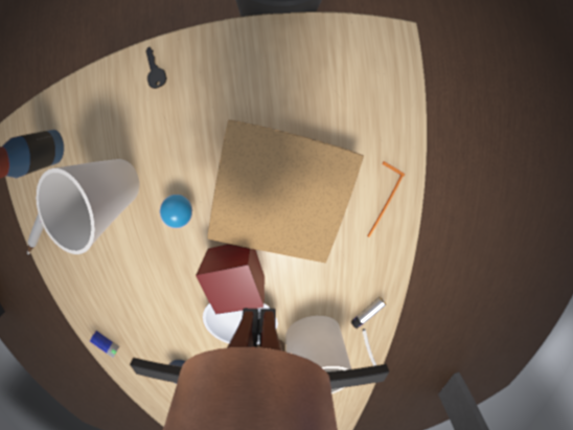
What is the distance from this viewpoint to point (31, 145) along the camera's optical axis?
13.6 centimetres

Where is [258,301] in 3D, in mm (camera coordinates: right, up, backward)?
(-25, -79, -210)

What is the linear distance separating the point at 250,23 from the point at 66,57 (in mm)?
1135

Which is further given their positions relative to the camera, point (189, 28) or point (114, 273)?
point (114, 273)

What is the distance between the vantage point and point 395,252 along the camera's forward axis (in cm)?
25.8

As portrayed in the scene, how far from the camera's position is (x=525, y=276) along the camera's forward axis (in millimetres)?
1234

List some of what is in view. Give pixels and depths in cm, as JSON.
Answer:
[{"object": "box", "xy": [281, 191], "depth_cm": 19.9}, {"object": "block", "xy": [231, 278], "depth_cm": 19.9}, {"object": "battery", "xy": [368, 313], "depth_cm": 27.5}, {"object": "mug", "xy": [319, 343], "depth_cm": 24.3}, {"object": "hex key", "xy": [390, 197], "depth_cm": 22.9}, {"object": "ball", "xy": [176, 211], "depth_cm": 19.3}]

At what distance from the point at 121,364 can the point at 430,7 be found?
4.891 ft

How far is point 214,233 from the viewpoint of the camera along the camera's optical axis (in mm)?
210

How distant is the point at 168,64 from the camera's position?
171mm

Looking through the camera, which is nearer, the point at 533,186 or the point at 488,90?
the point at 488,90

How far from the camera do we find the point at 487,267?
1.124 m

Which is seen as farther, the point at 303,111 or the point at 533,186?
the point at 533,186

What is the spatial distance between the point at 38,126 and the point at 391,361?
194.1 centimetres

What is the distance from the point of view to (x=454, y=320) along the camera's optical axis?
127.4 centimetres

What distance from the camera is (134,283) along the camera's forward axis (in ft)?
0.836

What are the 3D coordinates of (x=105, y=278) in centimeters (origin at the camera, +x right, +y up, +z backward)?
(-23.9, -8.6, -25.2)

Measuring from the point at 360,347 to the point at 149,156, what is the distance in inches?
14.72
